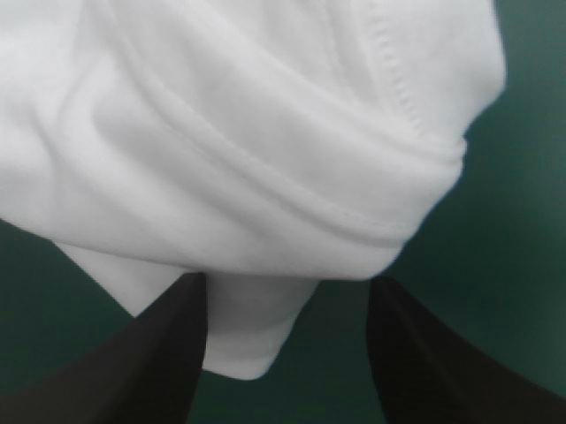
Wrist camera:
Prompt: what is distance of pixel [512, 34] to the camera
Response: 11.8 cm

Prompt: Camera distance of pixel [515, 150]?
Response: 12.2 cm

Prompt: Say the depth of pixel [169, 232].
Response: 10.4 cm

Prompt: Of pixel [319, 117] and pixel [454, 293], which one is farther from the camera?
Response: Pixel [454, 293]

